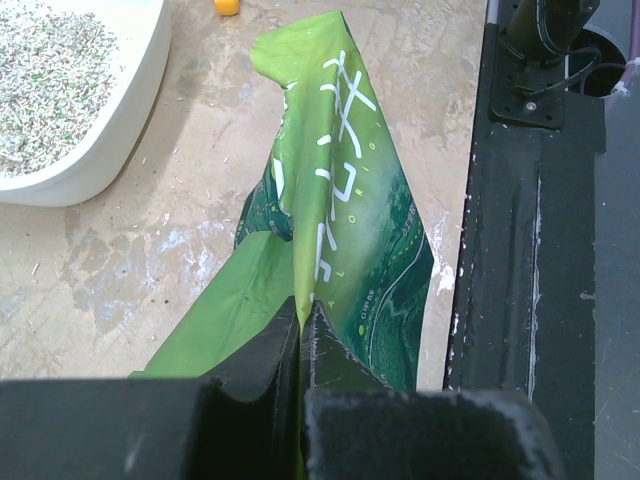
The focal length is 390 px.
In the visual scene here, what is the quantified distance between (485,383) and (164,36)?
1.290ft

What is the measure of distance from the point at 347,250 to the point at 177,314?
19.9 cm

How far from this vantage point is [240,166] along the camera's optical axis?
1.161ft

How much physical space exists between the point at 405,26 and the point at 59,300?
42.6 cm

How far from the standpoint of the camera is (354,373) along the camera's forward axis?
0.265 ft

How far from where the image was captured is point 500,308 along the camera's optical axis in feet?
1.029

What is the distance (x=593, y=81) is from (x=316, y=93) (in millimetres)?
371

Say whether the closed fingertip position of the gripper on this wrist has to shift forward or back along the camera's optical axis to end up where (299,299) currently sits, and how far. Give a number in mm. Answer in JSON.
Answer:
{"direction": "back", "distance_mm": 23}

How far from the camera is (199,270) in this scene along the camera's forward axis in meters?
0.319

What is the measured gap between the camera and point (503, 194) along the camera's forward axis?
1.146 feet

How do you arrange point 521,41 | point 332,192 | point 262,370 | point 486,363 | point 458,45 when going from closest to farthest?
point 262,370 → point 332,192 → point 486,363 → point 521,41 → point 458,45

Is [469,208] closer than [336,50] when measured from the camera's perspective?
No

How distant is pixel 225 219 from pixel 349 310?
20.3 centimetres

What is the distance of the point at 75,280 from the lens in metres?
0.313

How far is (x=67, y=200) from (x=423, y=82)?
343 millimetres

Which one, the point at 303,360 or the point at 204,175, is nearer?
the point at 303,360

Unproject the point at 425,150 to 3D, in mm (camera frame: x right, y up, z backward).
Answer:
(94, 88, -368)

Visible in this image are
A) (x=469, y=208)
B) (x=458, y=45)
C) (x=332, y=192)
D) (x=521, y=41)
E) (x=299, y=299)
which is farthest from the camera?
(x=458, y=45)

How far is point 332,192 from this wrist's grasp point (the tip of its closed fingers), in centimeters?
4.8

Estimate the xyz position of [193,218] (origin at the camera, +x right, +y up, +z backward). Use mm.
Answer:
(-114, 21, -335)

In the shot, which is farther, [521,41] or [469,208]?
[521,41]

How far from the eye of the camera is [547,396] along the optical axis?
0.289 m

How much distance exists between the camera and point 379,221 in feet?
0.589

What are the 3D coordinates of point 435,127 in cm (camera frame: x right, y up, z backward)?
(10.6, 11.2, -37.7)

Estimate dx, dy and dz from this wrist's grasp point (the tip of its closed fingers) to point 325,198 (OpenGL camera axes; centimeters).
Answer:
(0.8, 4.1, 0.4)

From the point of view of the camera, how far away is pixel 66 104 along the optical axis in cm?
36.1

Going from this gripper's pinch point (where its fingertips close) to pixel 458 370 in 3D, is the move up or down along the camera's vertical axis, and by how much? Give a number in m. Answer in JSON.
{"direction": "down", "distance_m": 0.073}
